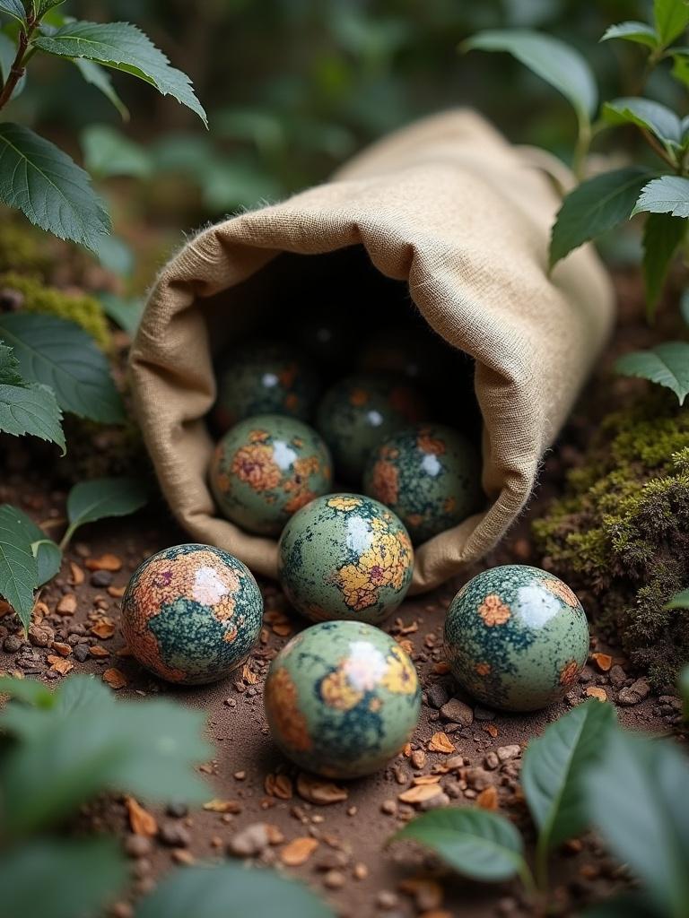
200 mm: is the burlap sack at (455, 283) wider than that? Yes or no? no
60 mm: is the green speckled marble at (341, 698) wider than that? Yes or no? no
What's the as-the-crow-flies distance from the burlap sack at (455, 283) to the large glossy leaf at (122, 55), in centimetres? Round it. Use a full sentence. From the burlap sack at (455, 283) to the large glossy leaf at (122, 55) it is 9 cm.
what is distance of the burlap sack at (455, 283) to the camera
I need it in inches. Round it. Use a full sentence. The burlap sack at (455, 283) is at a depth of 12 in.
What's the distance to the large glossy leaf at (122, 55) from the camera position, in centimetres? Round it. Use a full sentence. The large glossy leaf at (122, 55) lies at roughly 31 cm from the camera.
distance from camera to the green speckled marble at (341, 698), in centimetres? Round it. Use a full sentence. The estimated depth of the green speckled marble at (341, 698) from the camera is 28 cm.
